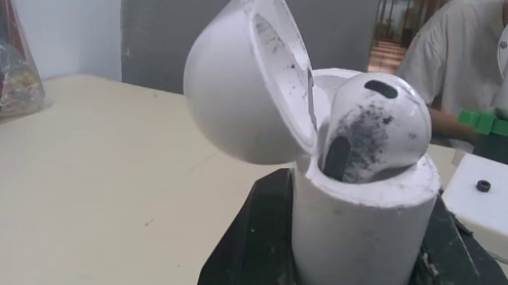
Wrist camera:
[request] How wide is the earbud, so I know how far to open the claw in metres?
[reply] 0.015 m.
